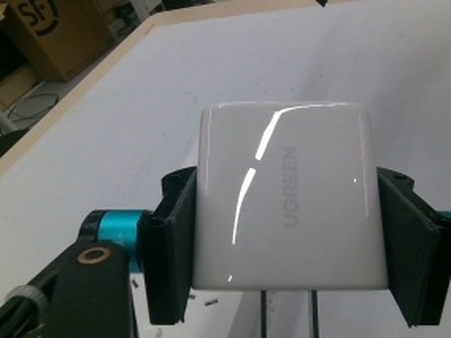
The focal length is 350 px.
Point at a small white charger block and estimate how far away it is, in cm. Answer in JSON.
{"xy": [291, 232], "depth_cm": 8.4}
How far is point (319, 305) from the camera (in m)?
0.199
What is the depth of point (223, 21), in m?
0.517
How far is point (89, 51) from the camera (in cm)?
238.7
